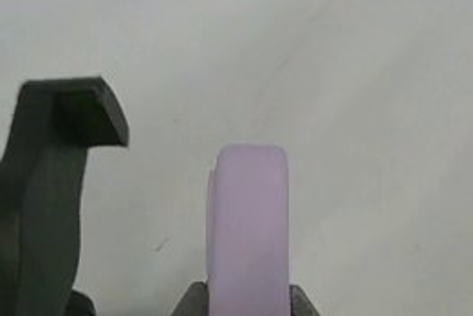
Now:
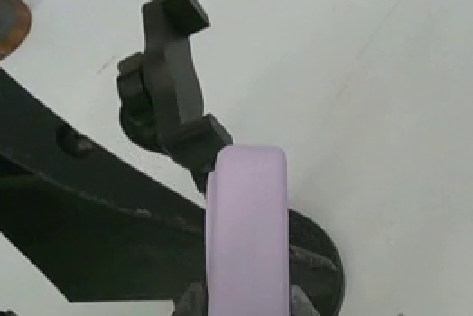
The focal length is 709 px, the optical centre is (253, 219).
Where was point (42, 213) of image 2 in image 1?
moved
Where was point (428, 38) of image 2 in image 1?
[392, 21]
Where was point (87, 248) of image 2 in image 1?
moved
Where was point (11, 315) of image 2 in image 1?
moved
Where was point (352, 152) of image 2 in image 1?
[290, 140]
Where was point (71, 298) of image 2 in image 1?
out of view
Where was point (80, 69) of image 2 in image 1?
out of view
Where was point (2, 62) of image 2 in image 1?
out of view
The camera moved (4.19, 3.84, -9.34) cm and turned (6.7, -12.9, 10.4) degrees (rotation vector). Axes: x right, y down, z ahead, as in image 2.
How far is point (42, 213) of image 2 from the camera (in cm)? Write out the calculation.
In image 1: it moved, so can't triangulate
Depth ~ 16.9 cm
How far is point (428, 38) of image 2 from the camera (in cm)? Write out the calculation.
In image 1: (392, 21)
Lens distortion: small
With the camera's turn undone = (392, 21) rotated by (-6.7, 12.9, -10.4) degrees = (528, 61)
Shift in x = 528 - 428 = 100 px
Pixels from centre = 528 - 253 = 275 px
Depth = (focal length * move right - pixels from centre * move ahead) / shift = (709 * 4.19 - 275 * (-9.34)) / 100 = (2970.71 - (-2568.5)) / 100 = 5539.21 / 100 = 55.4 cm
